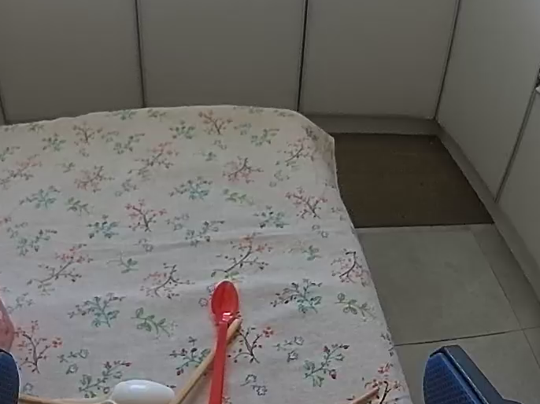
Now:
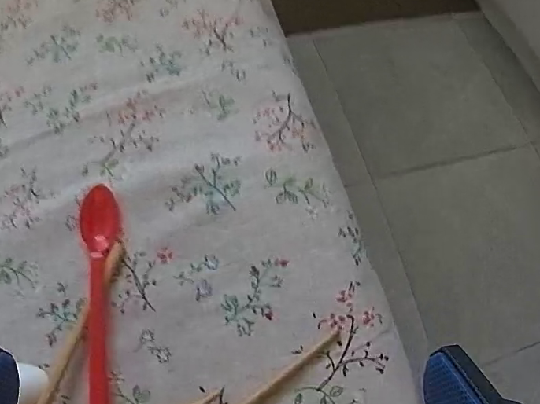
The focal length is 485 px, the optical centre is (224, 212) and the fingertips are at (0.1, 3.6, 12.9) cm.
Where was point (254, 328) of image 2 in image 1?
[324, 382]
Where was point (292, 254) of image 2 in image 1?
[351, 342]
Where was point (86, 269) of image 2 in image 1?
[213, 332]
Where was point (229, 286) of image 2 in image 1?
[309, 356]
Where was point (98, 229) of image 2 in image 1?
[225, 309]
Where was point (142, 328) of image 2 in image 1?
[248, 373]
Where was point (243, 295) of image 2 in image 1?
[318, 362]
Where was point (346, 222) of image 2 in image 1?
[385, 331]
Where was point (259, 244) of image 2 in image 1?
[331, 334]
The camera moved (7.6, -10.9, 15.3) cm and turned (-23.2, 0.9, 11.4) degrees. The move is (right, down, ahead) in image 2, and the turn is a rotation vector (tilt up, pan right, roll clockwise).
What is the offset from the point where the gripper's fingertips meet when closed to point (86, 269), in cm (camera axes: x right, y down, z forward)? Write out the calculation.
Same point in image 1: (213, 332)
Lens distortion: small
Corrected for the turn = (213, 332) rotated by (23.2, -0.9, -11.4) degrees = (210, 134)
Shift in y = 134 − 269 = -135 px
Pixels from centre = 134 − 212 = -78 px
Depth = (focal length × move down − pixels from centre × move ahead) / shift = (485 × (-10.9) − (-78) × 15.3) / (-135) = (-5286.5 − (-1193.4)) / (-135) = -4093.1 / (-135) = 30.3 cm
Right of the camera ≈ -8.9 cm
Down from the camera ≈ 3.7 cm
From the fingertips = (right, down, depth) − fingertips = (-8.9, 3.7, 30.3) − (0.1, 3.6, 12.9) = (-9.0, 0.1, 17.4) cm
If I closed now, would that point be between the fingertips? no
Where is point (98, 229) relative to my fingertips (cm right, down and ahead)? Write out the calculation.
Same point in image 1: (225, 309)
Lens distortion: small
Corrected for the turn = (225, 309) rotated by (23.2, -0.9, -11.4) degrees = (217, 110)
Shift in x = 217 − 98 = 119 px
Pixels from centre = 217 − 224 = -7 px
Depth = (focal length × move right − pixels from centre × move ahead) / shift = (485 × 7.6 − (-7) × 15.3) / 119 = (3686 − (-107.1)) / 119 = 3793.1 / 119 = 31.9 cm
Right of the camera ≈ -8.5 cm
Down from the camera ≈ 1.2 cm
From the fingertips = (right, down, depth) − fingertips = (-8.5, 1.2, 31.9) − (0.1, 3.6, 12.9) = (-8.6, -2.4, 19.0) cm
If I closed now, would that point be between the fingertips? no
